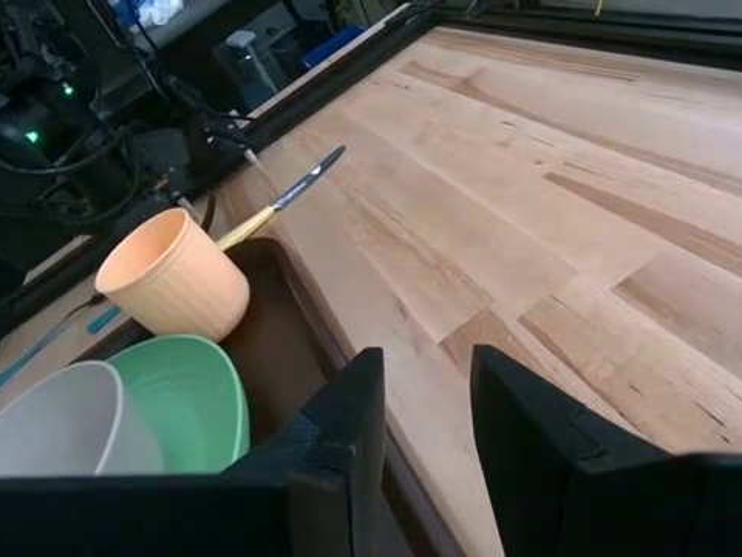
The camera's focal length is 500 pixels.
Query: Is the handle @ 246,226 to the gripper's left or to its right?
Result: left
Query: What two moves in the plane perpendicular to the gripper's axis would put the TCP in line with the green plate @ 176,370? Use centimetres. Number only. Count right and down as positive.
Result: -15.9, 13.7
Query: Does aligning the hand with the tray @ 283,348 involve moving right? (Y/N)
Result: N.
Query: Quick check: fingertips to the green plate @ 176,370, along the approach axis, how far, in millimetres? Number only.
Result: 227
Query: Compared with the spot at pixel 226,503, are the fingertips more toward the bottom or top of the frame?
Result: Top.
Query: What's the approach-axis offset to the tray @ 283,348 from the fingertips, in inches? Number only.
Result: 8.9
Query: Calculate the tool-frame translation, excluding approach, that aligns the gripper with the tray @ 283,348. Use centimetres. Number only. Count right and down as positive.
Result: -7.9, 11.8
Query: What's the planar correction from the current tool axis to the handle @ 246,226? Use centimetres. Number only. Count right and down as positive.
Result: -14.7, 7.4
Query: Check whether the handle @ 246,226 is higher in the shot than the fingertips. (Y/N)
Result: Y.
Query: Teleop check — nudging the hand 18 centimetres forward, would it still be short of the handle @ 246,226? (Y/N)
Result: Y.
